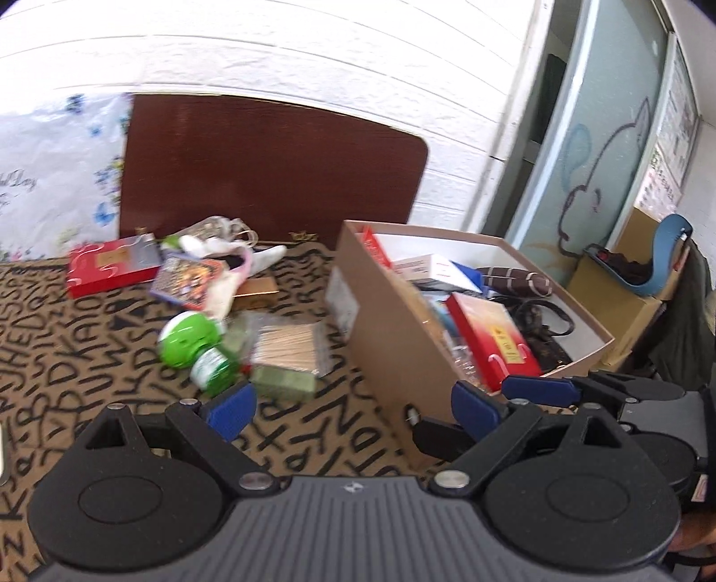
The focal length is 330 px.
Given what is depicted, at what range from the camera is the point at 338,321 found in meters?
0.413

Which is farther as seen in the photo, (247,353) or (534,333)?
(534,333)

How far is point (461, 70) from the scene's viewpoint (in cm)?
50.8

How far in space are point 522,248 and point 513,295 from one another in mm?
521

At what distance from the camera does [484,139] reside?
0.629m

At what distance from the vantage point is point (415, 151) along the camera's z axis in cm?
53.3

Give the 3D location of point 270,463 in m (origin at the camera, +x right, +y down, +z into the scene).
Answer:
(-0.069, 0.134, 0.250)

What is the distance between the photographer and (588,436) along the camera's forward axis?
2.88 inches

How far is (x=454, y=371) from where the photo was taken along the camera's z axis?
0.230m

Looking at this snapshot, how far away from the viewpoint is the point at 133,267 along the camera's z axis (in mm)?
364

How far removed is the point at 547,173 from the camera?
712 mm

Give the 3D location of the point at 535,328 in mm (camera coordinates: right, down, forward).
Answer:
(231, 32, 373)

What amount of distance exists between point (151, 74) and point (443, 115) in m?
0.522

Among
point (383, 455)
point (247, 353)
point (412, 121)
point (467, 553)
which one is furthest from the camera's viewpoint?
point (412, 121)

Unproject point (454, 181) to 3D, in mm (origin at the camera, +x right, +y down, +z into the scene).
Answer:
(223, -265, 668)

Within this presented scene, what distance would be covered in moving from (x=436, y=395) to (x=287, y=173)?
392 mm

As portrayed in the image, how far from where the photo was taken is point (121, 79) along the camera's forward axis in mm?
306

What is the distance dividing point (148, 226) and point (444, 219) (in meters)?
0.601

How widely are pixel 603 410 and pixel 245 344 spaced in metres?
0.311

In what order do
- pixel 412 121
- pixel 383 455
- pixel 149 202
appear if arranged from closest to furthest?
pixel 383 455 < pixel 149 202 < pixel 412 121

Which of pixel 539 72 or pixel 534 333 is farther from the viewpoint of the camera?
pixel 539 72

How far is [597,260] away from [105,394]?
130.0cm

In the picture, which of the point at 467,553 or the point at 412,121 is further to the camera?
the point at 412,121
